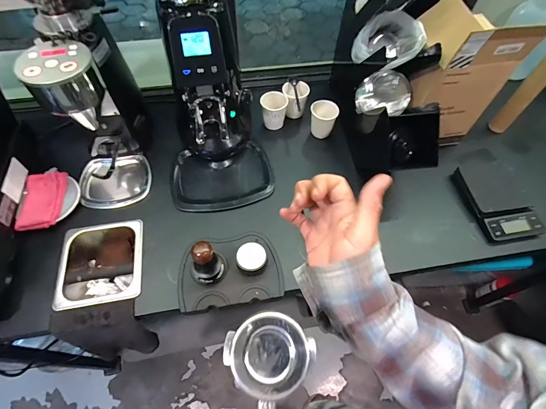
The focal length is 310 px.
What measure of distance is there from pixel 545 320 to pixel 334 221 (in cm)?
179.0

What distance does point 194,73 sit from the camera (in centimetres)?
57.9

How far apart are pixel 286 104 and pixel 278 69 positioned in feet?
0.673

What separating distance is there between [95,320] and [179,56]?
0.519 m

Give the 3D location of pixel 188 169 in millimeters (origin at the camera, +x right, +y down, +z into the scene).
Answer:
(-215, -91, 801)

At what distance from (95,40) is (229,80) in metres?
0.267

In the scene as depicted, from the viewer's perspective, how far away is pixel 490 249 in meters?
0.689

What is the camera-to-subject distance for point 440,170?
77.8 centimetres

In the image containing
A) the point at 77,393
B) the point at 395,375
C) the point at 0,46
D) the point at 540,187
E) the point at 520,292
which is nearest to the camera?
the point at 395,375

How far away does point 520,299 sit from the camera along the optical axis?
4.867 ft

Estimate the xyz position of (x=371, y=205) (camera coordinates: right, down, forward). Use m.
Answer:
(0.091, 0.001, 0.289)

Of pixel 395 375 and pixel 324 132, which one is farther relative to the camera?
pixel 324 132

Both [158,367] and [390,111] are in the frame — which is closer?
[390,111]

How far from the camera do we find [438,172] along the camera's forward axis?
777mm

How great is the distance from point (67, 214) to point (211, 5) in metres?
0.535

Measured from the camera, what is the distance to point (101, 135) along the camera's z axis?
2.398ft

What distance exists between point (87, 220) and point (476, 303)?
1704mm

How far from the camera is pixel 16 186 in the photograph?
0.689m

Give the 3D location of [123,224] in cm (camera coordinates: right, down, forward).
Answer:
(-33.1, 4.5, 68.9)

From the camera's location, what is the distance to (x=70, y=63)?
0.533 m

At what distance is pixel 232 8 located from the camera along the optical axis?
0.774m

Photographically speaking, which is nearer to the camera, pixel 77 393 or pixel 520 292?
pixel 77 393

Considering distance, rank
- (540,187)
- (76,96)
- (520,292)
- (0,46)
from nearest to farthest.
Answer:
1. (76,96)
2. (0,46)
3. (540,187)
4. (520,292)
